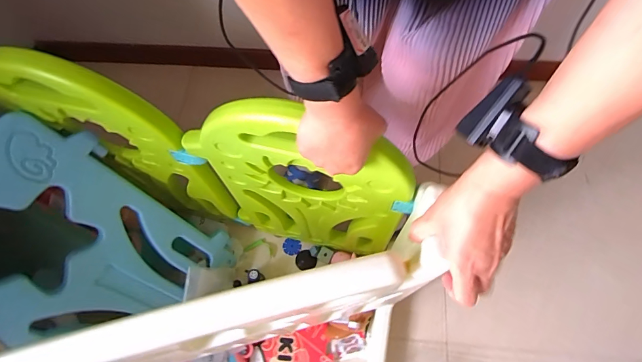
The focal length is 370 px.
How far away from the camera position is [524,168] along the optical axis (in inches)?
11.86

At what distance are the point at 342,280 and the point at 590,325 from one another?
0.83 meters

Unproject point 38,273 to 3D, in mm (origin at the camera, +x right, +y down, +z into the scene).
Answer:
(-588, 192, 767)

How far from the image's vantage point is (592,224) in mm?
1011

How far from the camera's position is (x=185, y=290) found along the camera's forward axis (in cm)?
81.2

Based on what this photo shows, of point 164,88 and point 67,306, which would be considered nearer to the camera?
point 67,306

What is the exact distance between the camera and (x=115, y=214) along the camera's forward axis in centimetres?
70.6

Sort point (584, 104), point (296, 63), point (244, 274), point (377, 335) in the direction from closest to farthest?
point (584, 104) < point (296, 63) < point (377, 335) < point (244, 274)

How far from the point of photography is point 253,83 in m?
1.26

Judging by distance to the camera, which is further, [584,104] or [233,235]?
[233,235]

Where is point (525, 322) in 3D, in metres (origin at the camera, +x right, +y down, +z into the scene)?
(0.493, 0.340, 0.886)

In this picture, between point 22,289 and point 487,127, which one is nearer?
point 487,127

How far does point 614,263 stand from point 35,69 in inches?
50.79

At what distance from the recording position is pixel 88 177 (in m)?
0.67

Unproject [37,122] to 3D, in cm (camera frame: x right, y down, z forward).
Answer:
(-45.9, -9.4, 59.6)

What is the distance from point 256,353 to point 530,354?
0.63 m

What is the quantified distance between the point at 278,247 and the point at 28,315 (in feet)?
1.71

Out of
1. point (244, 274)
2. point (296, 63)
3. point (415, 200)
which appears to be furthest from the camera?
point (244, 274)

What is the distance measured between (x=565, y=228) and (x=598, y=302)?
0.638 ft

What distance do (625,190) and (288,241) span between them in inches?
37.58

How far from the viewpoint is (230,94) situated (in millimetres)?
1241

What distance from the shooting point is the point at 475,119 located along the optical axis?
0.35 m

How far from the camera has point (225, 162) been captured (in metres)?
0.59
